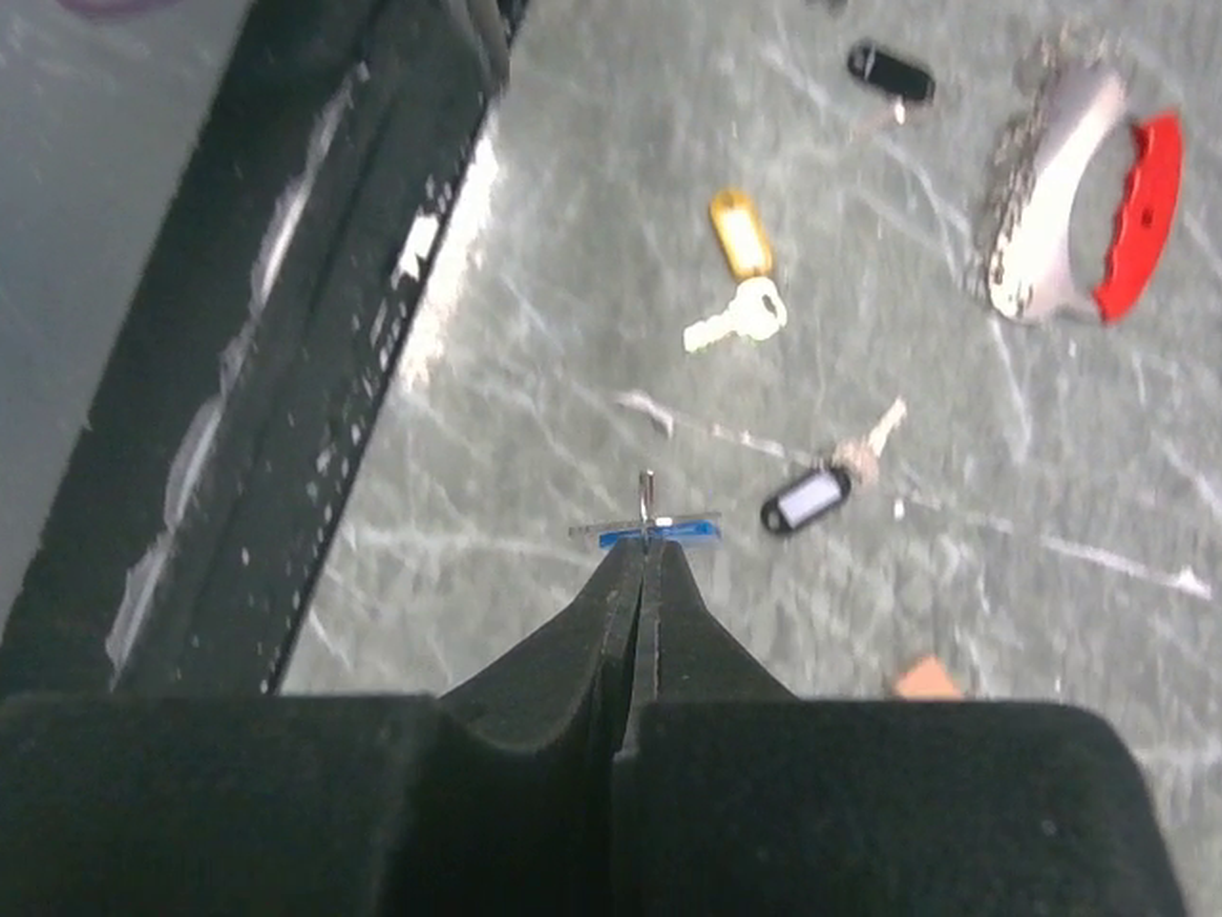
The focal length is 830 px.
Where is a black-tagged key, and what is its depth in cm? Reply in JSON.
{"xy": [879, 65], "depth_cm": 43.0}
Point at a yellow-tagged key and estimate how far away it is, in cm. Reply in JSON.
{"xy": [737, 228], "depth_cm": 41.3}
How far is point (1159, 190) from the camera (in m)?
0.44
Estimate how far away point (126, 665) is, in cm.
36.5
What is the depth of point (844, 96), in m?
0.43
